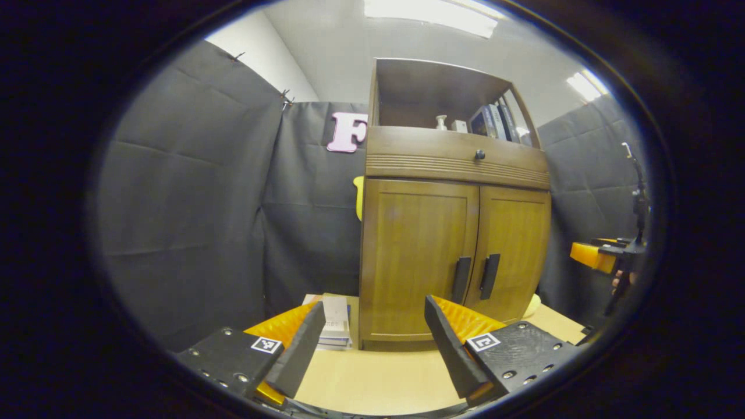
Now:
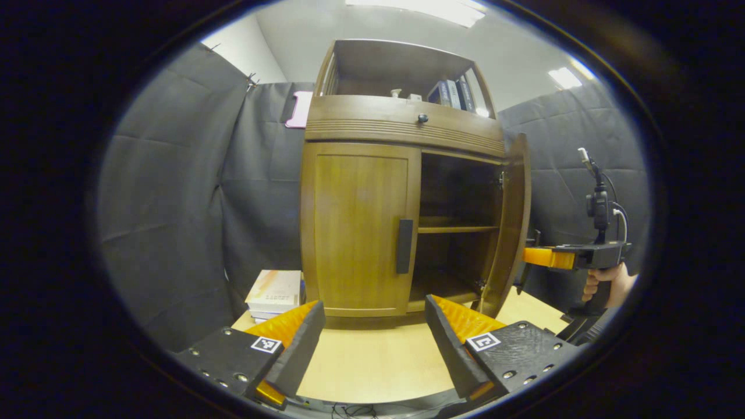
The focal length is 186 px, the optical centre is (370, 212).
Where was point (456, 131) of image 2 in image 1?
[509, 166]
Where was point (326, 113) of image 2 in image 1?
[385, 147]
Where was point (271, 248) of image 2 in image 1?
[315, 273]
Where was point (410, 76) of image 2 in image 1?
[451, 99]
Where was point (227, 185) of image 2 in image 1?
[269, 208]
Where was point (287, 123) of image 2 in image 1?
[329, 146]
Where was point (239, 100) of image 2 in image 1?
[276, 118]
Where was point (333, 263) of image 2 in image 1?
[391, 296]
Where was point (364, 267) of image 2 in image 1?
[420, 299]
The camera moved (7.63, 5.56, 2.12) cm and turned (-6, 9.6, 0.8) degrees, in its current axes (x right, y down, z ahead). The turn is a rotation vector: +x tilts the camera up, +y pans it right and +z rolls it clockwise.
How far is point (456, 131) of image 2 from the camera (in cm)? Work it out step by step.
Same point in image 1: (509, 166)
Lens distortion: too large to triangulate
Depth ≈ 43.7 cm
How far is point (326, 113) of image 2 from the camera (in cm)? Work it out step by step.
Same point in image 1: (385, 147)
Lens distortion: too large to triangulate
Depth ≈ 41.1 cm
